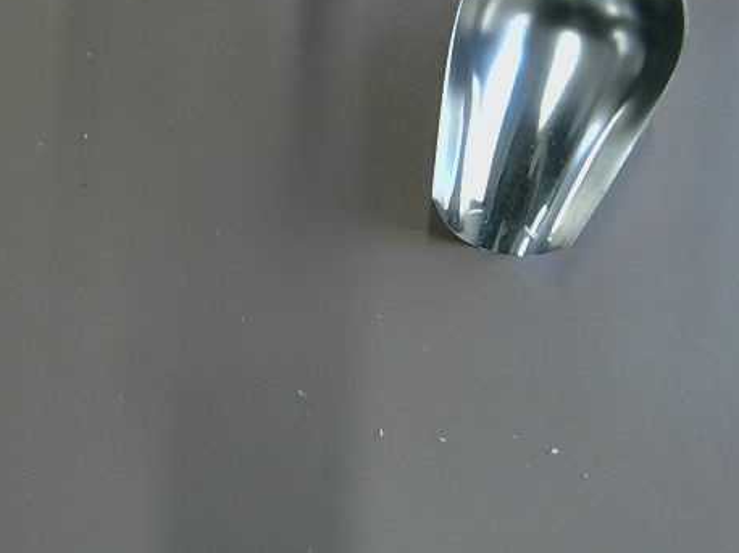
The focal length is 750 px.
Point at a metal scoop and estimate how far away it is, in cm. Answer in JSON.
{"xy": [570, 23], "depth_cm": 33.6}
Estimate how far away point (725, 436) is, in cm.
34.1
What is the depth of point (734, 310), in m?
0.34
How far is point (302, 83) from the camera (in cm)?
36.9
